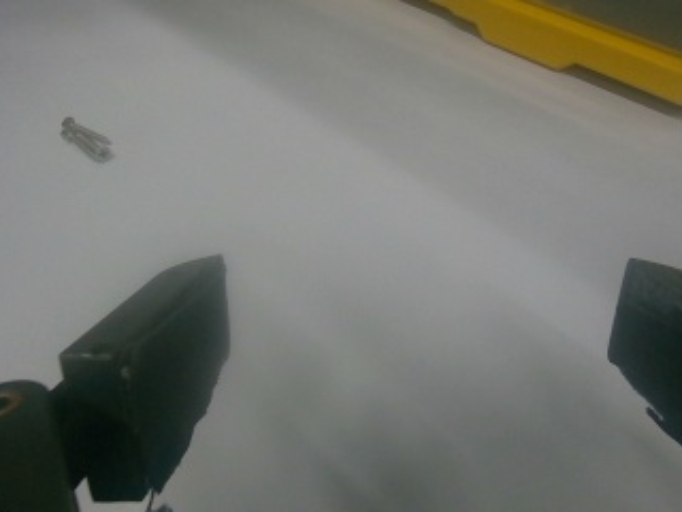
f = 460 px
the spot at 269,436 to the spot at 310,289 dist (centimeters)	5.3
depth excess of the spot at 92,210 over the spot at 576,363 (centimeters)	5.0
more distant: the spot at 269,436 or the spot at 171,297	spot at 269,436
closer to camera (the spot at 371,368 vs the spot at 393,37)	spot at 371,368
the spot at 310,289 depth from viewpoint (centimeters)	17.1
